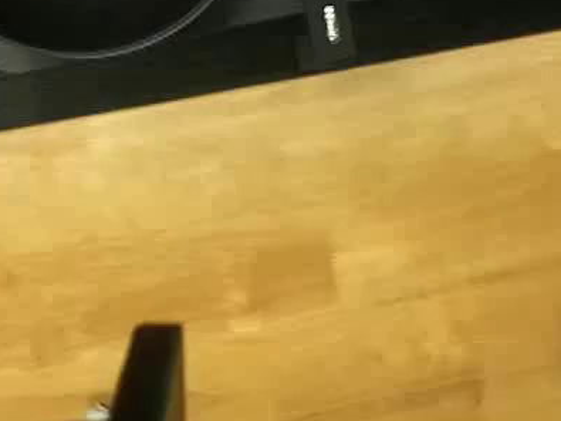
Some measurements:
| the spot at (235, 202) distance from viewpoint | 64.5 cm |
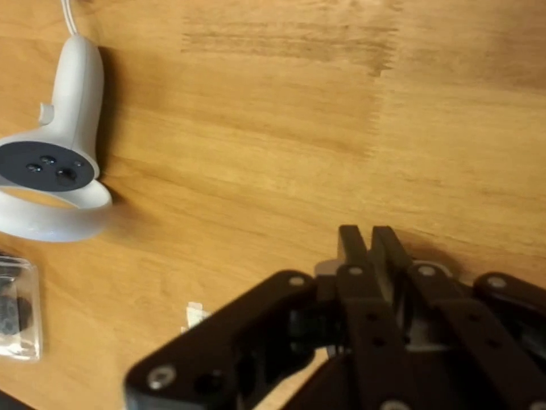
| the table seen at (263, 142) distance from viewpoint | 27.3 cm |
